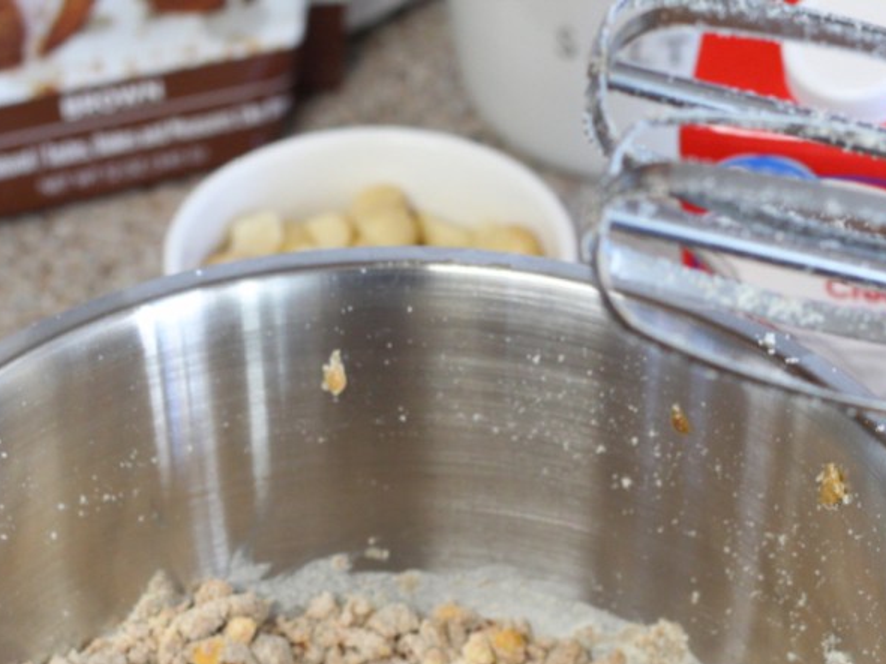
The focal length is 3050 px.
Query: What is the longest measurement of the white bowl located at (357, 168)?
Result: approximately 3.9 in
